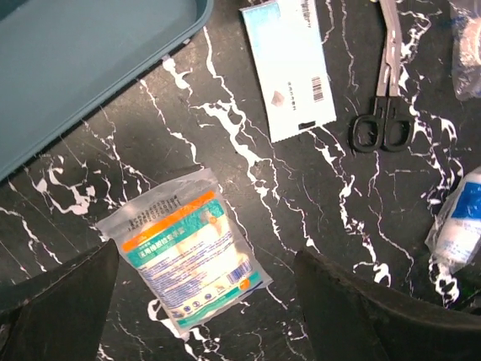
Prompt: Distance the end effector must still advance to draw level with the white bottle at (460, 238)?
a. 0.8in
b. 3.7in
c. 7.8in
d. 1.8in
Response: b. 3.7in

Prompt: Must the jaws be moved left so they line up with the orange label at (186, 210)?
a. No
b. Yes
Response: b. Yes

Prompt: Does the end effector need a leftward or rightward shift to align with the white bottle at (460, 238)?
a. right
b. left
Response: a. right

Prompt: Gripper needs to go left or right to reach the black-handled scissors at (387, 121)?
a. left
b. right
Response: b. right

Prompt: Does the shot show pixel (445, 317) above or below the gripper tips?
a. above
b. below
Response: b. below

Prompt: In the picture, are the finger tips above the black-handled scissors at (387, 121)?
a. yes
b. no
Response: b. no

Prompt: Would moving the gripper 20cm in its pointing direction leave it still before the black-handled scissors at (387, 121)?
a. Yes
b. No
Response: b. No

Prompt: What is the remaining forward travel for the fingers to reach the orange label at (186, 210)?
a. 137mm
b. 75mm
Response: b. 75mm

